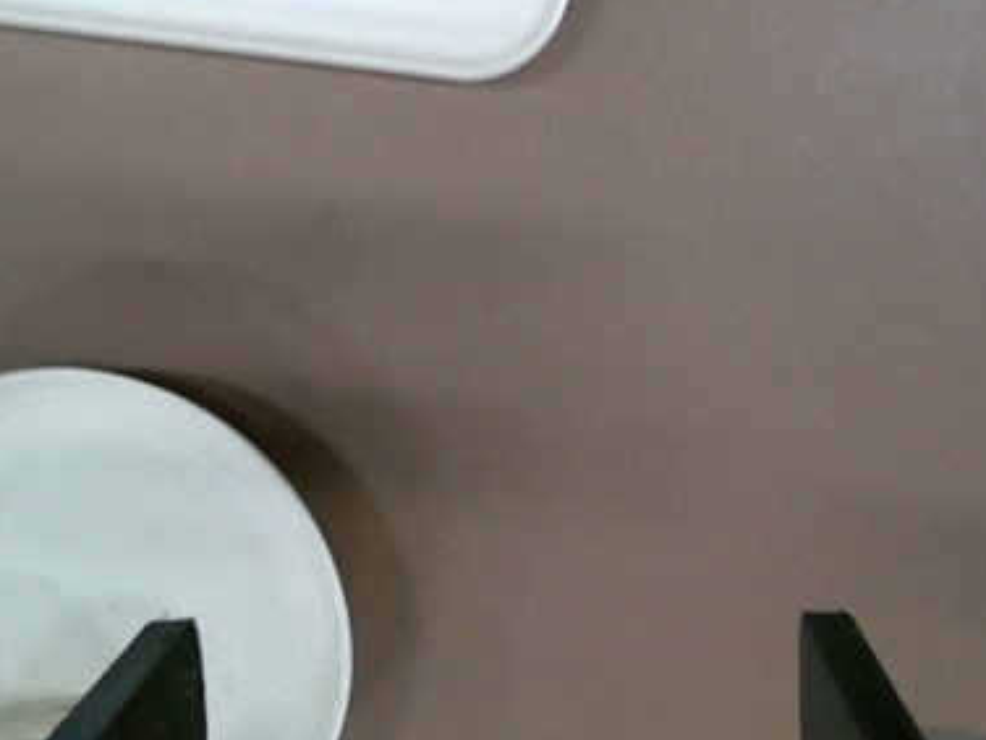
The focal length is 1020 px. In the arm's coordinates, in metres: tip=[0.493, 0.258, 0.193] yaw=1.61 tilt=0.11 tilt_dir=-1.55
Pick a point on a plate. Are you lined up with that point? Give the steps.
Plate: at (48, 511)
Going straight down, the gripper lands at: (592, 371)
Error right in the image ≈ -0.205 m
Error up in the image ≈ -0.054 m
Image right, in the arm's axes = (cos(yaw), sin(yaw)) = (cos(1.61), sin(1.61)) = (-0.039, 0.999)
Image up, in the arm's axes = (-sin(yaw), cos(yaw)) = (-0.999, -0.039)
Move = error right · image right + error up · image up = -0.205 · (-0.039, 0.999) + (-0.054) · (-0.999, -0.039) = (0.062, -0.203) m
New position = tip + move = (0.493, 0.258) + (0.062, -0.203) = (0.555, 0.055) m
Distance to move = √(0.062² + (-0.203)²) = 0.212 m
Lined up (within 0.02 m)? 0.212 ≥ 0.02, so no
